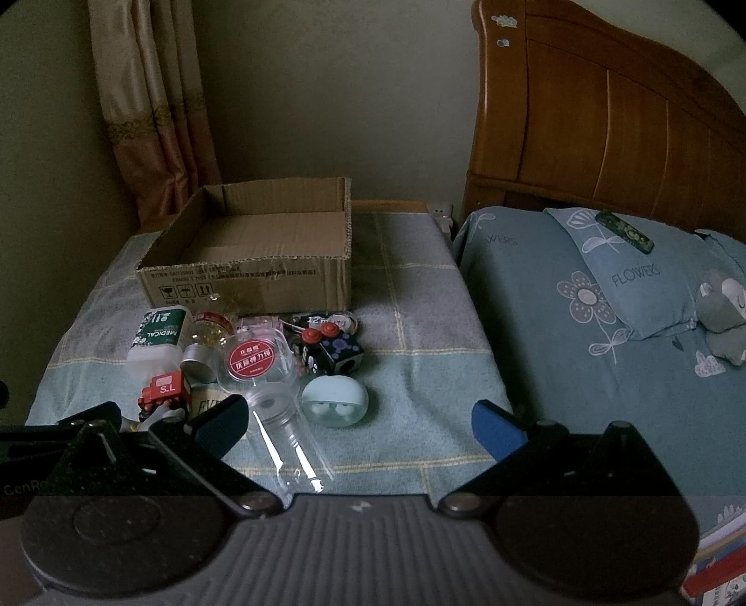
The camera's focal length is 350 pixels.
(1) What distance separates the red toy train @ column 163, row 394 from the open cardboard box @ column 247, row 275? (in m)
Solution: approx 0.151 metres
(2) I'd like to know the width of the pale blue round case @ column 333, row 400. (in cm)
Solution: Probably around 6.1 centimetres.
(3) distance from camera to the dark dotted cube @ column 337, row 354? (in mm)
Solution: Depth: 322 millimetres.
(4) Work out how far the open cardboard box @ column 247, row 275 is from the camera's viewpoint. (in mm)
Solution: It's 354 millimetres away.
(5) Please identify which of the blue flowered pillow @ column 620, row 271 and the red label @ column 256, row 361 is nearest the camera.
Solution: The red label is closest.
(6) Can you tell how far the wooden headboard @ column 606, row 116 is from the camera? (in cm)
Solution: It's roughly 63.6 centimetres from the lens.
